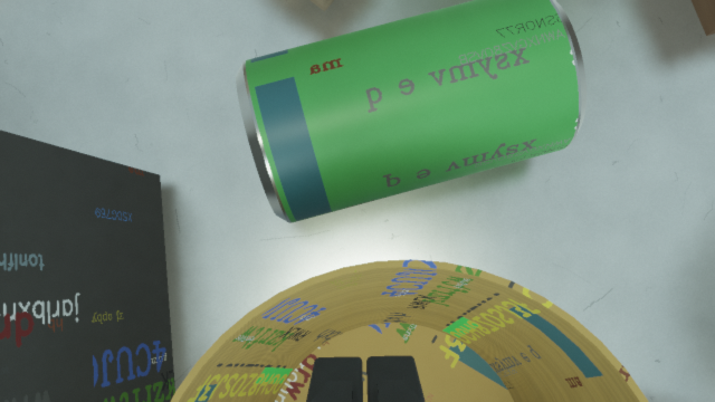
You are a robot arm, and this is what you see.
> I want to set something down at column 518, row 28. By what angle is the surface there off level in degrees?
14 degrees.
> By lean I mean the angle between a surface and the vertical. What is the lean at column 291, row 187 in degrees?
43 degrees.
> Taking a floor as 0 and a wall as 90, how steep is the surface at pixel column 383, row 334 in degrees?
0 degrees.
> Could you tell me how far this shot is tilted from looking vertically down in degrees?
9 degrees.
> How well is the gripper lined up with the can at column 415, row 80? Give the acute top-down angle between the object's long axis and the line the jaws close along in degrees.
14 degrees.
